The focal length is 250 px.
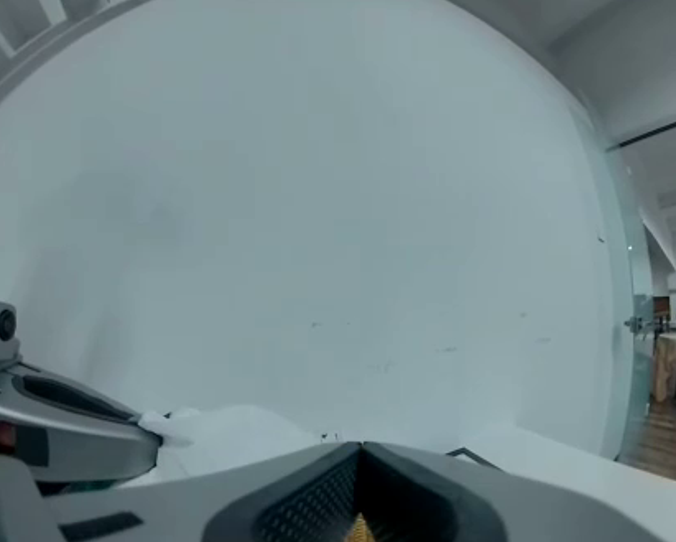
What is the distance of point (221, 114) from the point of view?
1.398 ft

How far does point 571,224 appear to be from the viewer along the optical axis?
0.700m

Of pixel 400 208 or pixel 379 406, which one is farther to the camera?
pixel 400 208

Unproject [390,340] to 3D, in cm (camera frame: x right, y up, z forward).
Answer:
(9.6, -12.5, 43.2)

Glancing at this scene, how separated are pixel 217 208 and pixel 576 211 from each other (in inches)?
46.17

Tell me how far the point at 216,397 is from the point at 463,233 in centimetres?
58.4

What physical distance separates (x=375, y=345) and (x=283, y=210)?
28.5cm

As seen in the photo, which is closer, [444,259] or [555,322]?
[444,259]

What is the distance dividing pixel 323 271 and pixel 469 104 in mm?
680

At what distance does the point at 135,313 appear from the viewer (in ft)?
1.090

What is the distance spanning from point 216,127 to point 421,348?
0.565 metres

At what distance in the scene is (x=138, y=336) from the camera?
32.7 centimetres

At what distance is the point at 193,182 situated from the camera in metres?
0.394

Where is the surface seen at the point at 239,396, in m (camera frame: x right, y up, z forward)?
(-0.161, -0.191, 0.349)

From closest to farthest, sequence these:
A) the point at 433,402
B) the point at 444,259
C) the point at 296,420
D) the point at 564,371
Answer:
the point at 296,420
the point at 433,402
the point at 444,259
the point at 564,371

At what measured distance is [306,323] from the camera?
1.315 feet

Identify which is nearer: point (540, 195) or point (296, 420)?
point (296, 420)

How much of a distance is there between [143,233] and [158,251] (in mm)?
42

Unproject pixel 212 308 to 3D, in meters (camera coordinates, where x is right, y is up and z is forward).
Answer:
(-0.196, -0.053, 0.367)

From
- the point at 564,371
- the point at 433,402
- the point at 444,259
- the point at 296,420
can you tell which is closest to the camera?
the point at 296,420

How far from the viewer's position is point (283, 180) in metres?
0.436

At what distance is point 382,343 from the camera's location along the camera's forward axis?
42.7 centimetres

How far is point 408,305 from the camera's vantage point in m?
0.455
